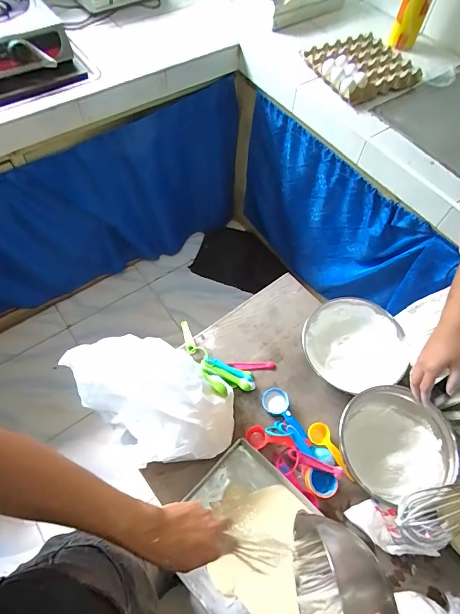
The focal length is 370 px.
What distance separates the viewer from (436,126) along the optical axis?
1.198 metres

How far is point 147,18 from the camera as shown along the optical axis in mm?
1314

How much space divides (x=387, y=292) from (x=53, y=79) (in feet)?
4.080

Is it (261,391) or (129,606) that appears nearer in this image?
(129,606)

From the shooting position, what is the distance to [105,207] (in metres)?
1.476

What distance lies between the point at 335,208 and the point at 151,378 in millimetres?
954

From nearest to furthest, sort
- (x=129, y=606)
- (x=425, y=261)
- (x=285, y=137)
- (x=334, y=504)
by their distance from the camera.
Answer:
(x=129, y=606)
(x=334, y=504)
(x=425, y=261)
(x=285, y=137)

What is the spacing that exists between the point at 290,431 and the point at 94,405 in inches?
17.04

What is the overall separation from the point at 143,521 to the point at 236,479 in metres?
0.410

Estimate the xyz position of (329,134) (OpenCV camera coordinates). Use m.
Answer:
(0.321, -0.556, 1.209)

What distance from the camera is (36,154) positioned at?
1119 millimetres

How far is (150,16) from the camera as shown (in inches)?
51.32

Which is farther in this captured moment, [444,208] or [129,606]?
[444,208]

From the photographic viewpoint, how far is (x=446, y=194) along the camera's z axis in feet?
3.262

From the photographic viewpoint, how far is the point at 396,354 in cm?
86.3

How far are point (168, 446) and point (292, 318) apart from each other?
1.571 feet

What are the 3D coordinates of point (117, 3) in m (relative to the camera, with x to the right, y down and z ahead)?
(-0.385, -1.033, 1.274)

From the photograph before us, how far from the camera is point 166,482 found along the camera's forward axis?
0.812m

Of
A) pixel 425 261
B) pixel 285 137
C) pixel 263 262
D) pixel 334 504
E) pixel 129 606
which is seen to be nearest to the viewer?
pixel 129 606

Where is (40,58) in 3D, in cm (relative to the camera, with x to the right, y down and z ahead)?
(-51.3, -67.0, 101.2)

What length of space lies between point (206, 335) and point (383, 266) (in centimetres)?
67.3

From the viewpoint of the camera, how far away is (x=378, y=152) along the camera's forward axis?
1.091m

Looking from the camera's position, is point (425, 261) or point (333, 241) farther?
point (333, 241)
